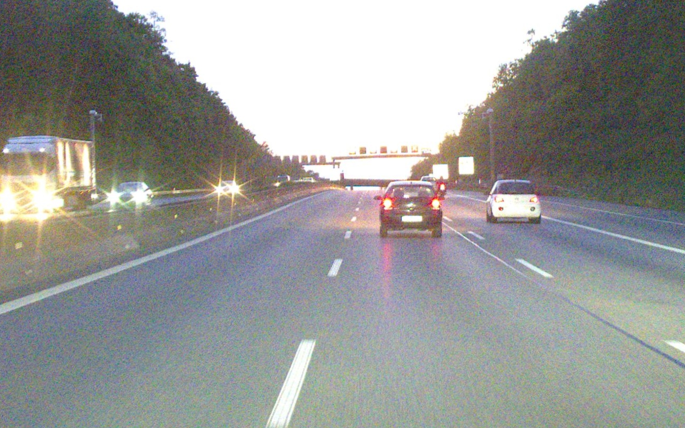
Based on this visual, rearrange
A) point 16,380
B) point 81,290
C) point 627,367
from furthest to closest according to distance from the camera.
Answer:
point 81,290
point 627,367
point 16,380

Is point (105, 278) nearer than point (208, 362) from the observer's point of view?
No

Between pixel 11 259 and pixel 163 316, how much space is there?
5.19 metres

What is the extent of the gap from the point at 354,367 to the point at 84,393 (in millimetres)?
2625

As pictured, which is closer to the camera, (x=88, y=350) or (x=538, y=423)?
(x=538, y=423)

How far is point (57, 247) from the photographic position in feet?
92.6

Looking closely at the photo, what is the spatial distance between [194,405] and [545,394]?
8.35 feet

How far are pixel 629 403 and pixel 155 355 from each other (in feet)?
15.3

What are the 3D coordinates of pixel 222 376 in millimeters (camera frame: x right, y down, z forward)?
(-929, 1243, 14054)

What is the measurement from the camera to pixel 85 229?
3073cm

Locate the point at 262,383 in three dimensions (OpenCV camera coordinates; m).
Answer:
(-0.60, 1.25, 13.60)

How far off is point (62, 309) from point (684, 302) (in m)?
7.79

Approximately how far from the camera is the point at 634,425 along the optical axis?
11428 millimetres

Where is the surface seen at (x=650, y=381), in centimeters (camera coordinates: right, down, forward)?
(236, 128, 1391)

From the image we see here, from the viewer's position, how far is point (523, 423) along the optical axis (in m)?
11.5

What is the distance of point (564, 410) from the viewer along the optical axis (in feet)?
39.6

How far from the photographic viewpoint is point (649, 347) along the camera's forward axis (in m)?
16.8

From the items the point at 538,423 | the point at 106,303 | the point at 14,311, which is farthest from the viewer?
the point at 106,303

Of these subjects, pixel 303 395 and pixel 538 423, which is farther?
pixel 303 395

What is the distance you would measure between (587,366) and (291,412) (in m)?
3.88

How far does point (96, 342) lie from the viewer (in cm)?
1687

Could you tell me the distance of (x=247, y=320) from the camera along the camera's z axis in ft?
63.5

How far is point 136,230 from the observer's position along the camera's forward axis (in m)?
36.9
